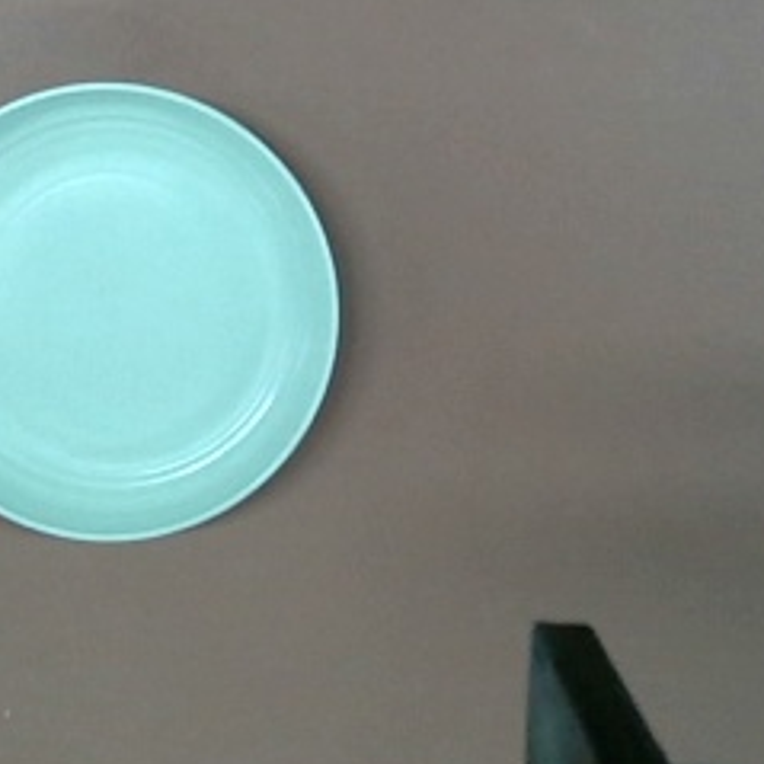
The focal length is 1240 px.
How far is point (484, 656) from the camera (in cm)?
56.6
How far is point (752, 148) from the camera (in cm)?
55.0
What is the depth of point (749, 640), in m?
0.56
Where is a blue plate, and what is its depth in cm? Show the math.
Location: (110, 314)
Endpoints: (107, 84), (107, 538)
Span in the image = 538 - 84 = 454 px
True span: about 20.0 cm
Depth = focal length * true span / span in the image = 1240 * 20.0 / 454 = 54.6 cm
